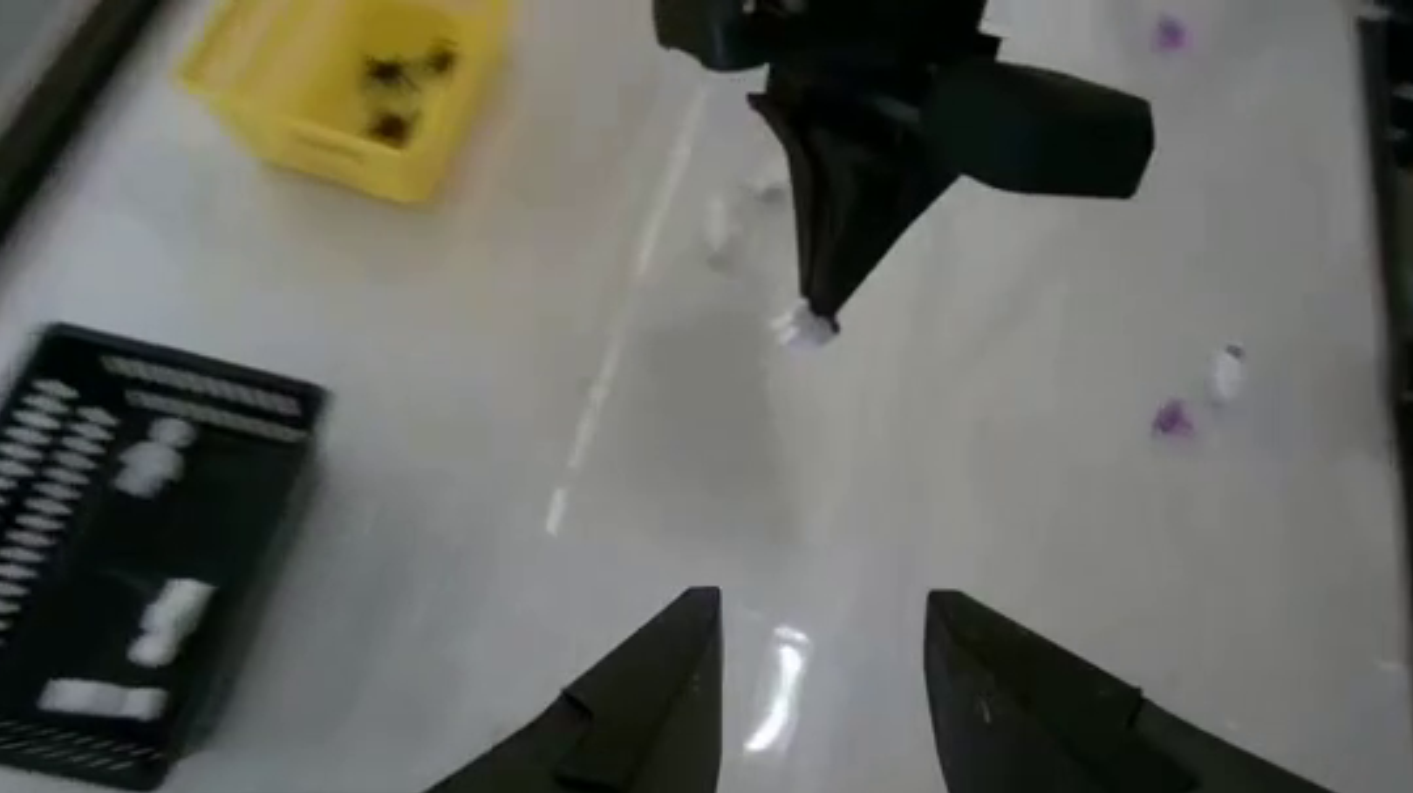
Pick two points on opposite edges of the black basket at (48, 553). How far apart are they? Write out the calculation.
Real size ~ 15.6 cm
Opposite edges: (45, 771), (151, 347)
Size in the image = sqrt((151 - 45)**2 + (771 - 347)**2) = 437 px
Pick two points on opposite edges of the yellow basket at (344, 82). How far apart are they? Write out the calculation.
Real size ~ 12.3 cm
Opposite edges: (205, 100), (482, 100)
Size in the image = 482 - 205 = 277 px
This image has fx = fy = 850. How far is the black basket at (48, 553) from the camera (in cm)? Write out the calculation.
Distance from the camera = focal length * real size / size in the image = 850 * 15.6 / 437 = 30.3 cm
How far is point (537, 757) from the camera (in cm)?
6.4
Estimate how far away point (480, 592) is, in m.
0.368
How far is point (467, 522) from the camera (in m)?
0.378
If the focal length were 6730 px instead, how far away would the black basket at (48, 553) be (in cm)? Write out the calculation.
Distance from the camera = focal length * real size / size in the image = 6730 * 15.6 / 437 = 240.2 cm
